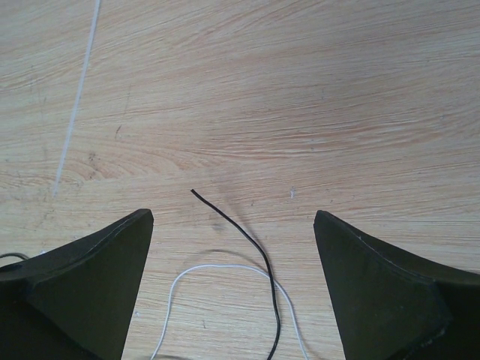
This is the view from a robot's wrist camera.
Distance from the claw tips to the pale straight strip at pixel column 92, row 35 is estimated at 299mm.
